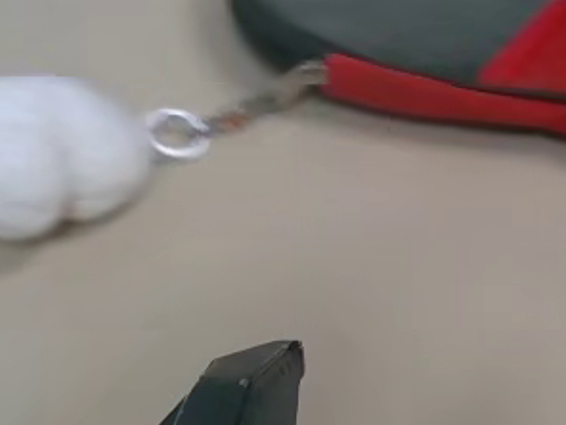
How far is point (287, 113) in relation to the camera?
0.271 metres

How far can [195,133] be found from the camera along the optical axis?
265mm

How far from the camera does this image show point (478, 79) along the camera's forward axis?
0.257 metres

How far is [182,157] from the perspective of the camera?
257mm

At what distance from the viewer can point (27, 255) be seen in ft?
0.764

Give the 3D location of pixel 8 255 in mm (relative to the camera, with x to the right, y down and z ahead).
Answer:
(-79, 14, 234)

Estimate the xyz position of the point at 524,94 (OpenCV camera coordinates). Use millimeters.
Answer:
(80, -39, 244)

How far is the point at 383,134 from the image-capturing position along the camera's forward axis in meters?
0.259

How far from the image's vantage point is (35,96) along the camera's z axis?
0.217 m

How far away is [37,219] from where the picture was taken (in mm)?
217

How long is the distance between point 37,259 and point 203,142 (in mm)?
66

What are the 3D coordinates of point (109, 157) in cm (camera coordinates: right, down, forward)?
(-4.7, -1.4, 22.4)

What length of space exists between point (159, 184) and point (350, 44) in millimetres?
87

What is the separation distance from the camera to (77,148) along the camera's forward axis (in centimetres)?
21.8

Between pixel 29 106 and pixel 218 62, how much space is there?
0.097 meters
